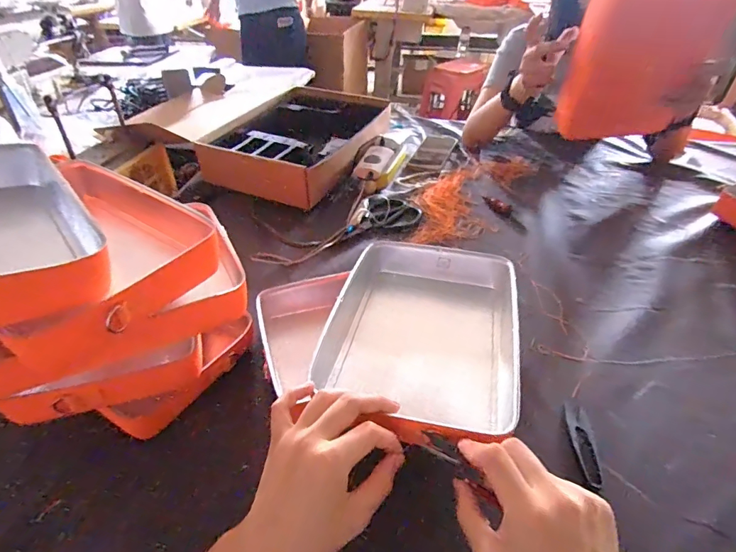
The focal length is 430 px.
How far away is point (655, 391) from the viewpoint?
505 millimetres

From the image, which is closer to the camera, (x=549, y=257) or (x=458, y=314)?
(x=458, y=314)

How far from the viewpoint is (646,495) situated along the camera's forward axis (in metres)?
0.41

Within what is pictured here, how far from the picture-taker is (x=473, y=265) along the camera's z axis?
549 millimetres

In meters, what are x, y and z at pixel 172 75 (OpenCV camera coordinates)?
(-0.519, -0.530, 1.103)

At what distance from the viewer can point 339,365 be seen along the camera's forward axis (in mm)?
448

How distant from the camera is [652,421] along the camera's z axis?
1.567ft

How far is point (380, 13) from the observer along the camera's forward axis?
2.55m

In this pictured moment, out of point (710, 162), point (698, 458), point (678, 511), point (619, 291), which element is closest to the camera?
point (678, 511)

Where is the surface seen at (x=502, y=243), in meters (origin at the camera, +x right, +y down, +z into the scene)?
(0.218, -0.053, 0.713)

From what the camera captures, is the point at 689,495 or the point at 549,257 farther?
the point at 549,257

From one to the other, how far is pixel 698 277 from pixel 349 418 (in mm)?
615

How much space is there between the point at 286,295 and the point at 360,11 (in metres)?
2.55

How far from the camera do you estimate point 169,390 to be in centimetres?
42.7

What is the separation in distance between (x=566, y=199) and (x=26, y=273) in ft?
2.74

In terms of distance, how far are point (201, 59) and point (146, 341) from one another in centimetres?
197.9

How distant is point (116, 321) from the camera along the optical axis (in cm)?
31.7

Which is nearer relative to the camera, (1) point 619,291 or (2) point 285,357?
(2) point 285,357

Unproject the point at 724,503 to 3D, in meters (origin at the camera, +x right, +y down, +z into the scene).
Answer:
(0.327, 0.210, 0.413)

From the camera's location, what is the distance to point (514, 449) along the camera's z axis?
1.009 ft

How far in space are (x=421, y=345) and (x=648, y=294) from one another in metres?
0.37

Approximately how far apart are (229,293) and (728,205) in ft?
2.72

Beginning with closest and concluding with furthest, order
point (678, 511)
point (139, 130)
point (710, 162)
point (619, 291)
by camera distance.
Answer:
point (678, 511), point (619, 291), point (139, 130), point (710, 162)
